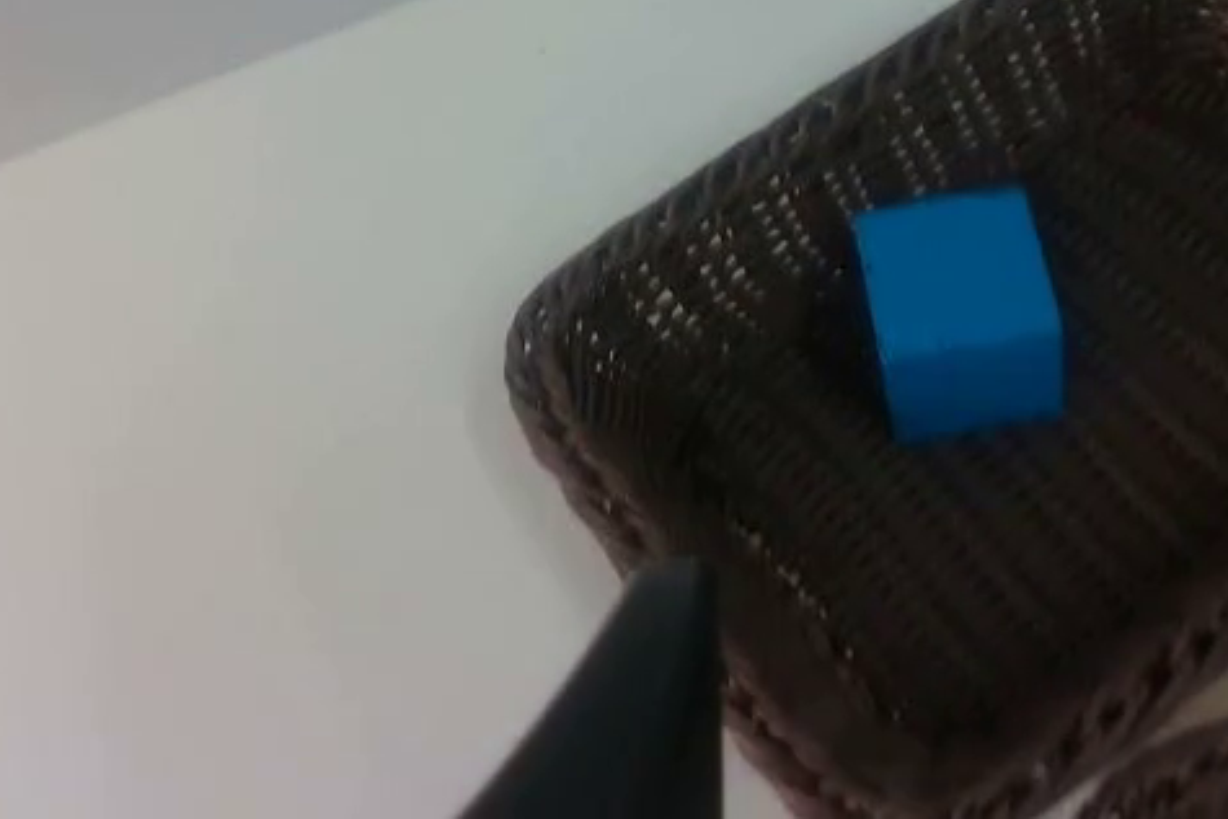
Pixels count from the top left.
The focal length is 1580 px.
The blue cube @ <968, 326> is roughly 48mm across.
